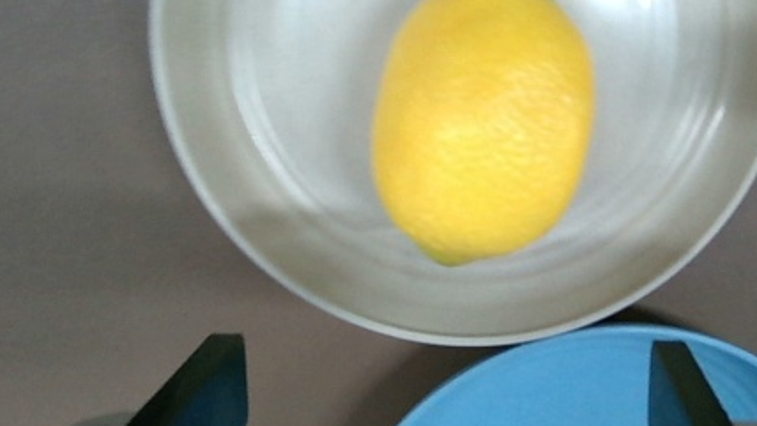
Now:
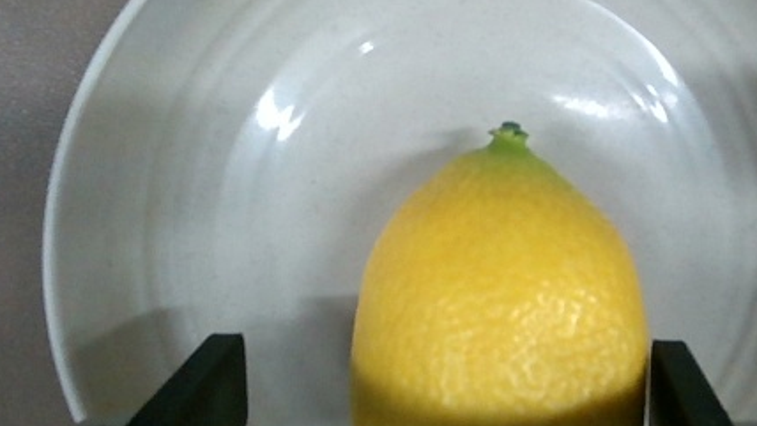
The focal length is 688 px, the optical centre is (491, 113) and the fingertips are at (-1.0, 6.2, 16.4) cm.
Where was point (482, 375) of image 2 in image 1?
[472, 108]
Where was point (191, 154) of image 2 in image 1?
out of view
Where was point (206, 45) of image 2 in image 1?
out of view
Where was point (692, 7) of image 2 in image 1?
out of view
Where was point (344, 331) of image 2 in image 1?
[369, 96]
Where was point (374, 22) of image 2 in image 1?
out of view
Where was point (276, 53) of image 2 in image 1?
out of view
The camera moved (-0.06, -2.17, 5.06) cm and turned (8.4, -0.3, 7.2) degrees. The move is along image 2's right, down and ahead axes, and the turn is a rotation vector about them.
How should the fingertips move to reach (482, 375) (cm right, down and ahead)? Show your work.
Same point in image 1: (472, 108)
Lens distortion: small
Corrected for the turn = (472, 108) rotated by (-8.4, 0.3, -7.2) degrees = (481, 211)
Parallax in y = 211 - 375 = -164 px
Pixels from centre = 211 - 113 = 98 px
Depth = (focal length · move down - pixels from centre · move ahead) / parallax = (688 · (-2.17) - 98 · 5.06) / (-164) = (-1492.96 - 495.88) / (-164) = -1988.84 / (-164) = 12.1 cm
Right of the camera = (x - centre x) · depth / focal length = (482 - 491) · 12.1 / 688 = -0.2 cm
Down from the camera = (y - centre y) · depth / focal length = (375 - 113) · 12.1 / 688 = 4.6 cm
Offset = (right, down, depth) - fingertips = (-0.2, 4.6, 12.1) - (-1.0, 6.2, 16.4) = (0.8, -1.6, -4.3) cm
Between the fingers? no
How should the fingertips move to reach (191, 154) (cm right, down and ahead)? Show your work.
Same point in image 1: out of view, so can't triangulate
Depth ≈ 16.6 cm
Right of the camera = (x - centre x) · depth / focal length = (191 - 491) · 16.6 / 688 = -7.2 cm
Down from the camera = (y - centre y) · depth / focal length = (154 - 113) · 16.6 / 688 = 1.0 cm
Offset = (right, down, depth) - fingertips = (-7.2, 1.0, 16.6) - (-1.0, 6.2, 16.4) = (-6.2, -5.2, 0.2) cm
Between the fingers? no
